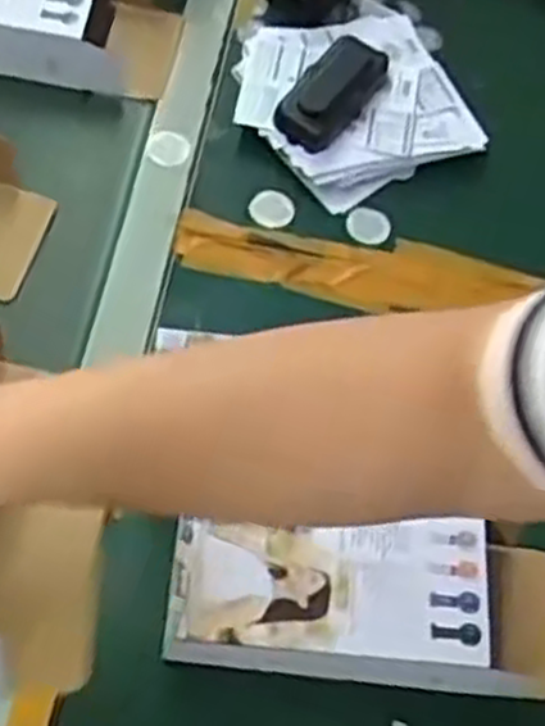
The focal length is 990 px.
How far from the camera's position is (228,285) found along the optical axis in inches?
29.64

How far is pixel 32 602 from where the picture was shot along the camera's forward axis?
455 millimetres

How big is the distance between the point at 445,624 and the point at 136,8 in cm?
56.1

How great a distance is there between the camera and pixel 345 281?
0.76m

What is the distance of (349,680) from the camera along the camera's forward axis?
0.62 m

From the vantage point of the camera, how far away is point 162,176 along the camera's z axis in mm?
791

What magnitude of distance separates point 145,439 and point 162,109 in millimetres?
516

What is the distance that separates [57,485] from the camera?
36.3cm

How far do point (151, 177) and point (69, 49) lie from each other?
12.0 centimetres

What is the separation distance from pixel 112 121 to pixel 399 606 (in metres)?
0.47

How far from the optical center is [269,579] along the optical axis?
23.28 inches

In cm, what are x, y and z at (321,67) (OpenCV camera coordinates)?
(3.8, -23.7, 79.3)

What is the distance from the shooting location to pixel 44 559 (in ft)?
1.50

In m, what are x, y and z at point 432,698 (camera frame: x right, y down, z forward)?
(0.100, 0.210, 0.626)

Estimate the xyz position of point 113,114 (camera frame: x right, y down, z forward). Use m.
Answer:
(-0.135, -0.210, 0.831)

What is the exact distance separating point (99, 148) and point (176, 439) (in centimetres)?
55.5

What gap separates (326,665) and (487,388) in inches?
12.12

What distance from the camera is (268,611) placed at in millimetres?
584
